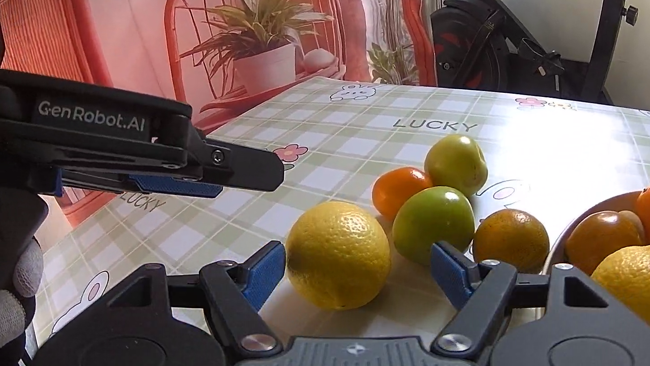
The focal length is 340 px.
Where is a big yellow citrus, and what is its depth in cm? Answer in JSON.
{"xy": [338, 254], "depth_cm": 15.2}
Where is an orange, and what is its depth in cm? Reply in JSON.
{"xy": [510, 240], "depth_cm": 14.8}
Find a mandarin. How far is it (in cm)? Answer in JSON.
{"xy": [398, 191], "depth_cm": 21.4}
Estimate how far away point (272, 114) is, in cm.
47.9
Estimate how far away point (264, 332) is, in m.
0.06
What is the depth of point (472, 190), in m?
0.22
